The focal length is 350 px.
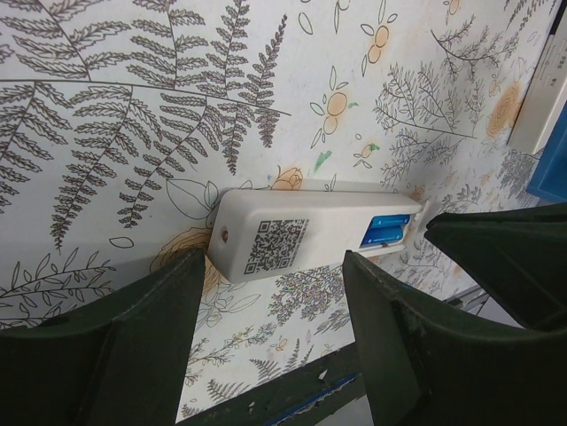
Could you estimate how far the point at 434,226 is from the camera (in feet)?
0.715

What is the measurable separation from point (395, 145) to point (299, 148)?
0.263 ft

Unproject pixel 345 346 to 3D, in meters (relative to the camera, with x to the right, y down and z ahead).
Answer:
(0.065, 0.123, 0.327)

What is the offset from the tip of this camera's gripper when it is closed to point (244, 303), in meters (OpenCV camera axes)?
(-0.016, 0.029, 0.040)

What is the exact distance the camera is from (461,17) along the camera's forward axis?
19.0cm

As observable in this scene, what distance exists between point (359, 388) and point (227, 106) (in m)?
0.405

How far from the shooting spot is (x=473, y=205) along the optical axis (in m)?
0.363

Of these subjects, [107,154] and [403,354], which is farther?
[107,154]

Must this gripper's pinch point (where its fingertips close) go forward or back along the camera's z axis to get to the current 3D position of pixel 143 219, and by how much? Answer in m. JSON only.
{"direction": "back", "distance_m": 0.023}

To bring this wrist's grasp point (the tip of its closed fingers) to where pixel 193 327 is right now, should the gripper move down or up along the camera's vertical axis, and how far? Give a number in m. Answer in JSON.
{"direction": "down", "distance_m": 0.025}

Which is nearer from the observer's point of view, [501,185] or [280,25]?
[280,25]

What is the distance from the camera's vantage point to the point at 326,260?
0.590 ft

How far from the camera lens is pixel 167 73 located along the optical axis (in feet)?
0.352

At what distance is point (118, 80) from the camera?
0.326 feet

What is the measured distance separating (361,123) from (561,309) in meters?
0.152

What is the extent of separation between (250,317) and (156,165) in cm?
11.3

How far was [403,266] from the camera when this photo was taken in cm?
31.9

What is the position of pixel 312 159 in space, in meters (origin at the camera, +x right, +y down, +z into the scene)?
(0.017, -0.027, 0.168)

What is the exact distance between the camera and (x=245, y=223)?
0.433 ft

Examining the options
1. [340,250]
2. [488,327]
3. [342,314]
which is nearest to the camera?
[488,327]

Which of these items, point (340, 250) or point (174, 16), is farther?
point (340, 250)

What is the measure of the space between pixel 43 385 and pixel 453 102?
10.05 inches

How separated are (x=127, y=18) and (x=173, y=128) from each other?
34 mm

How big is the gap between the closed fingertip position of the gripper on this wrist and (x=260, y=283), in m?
0.046

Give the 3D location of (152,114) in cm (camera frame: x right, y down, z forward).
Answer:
(-4.0, -3.2, 11.1)

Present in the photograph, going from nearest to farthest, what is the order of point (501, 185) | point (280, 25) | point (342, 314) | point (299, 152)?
1. point (280, 25)
2. point (299, 152)
3. point (342, 314)
4. point (501, 185)

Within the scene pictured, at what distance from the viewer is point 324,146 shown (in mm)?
170
